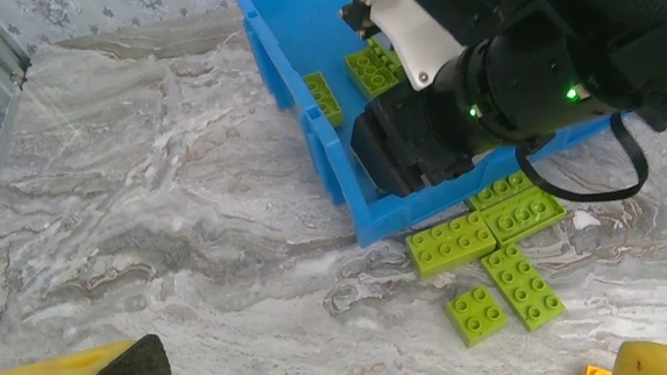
Query: Which direction, right or left, gets the lime brick @ (533, 302) over to the blue bin @ (296, 30)?
Result: Left
Query: The lime brick @ (533, 302) narrower than 0.63 in?
Result: No
Query: As seen in the frame, should the blue bin @ (296, 30) be carried up or down to reach the lime brick @ (533, 302)?
Result: Down
